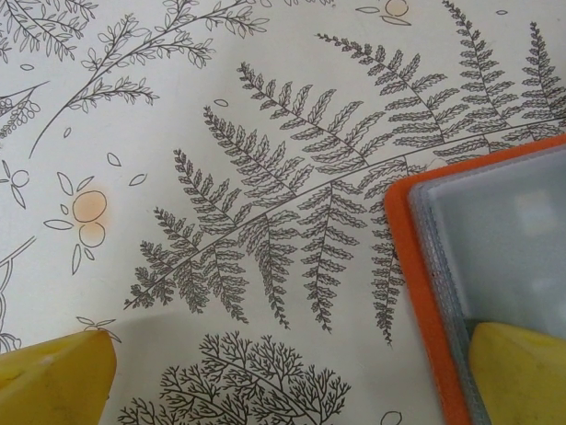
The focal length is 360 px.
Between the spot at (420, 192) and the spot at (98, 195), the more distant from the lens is the spot at (98, 195).
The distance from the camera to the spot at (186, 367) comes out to 11.1 centimeters.
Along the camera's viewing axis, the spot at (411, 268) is 10.5 centimeters out.
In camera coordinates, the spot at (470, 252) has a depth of 9.9 centimeters.
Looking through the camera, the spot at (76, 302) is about 11.9 centimeters away.
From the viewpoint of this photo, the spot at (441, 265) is 10.1 centimeters away.
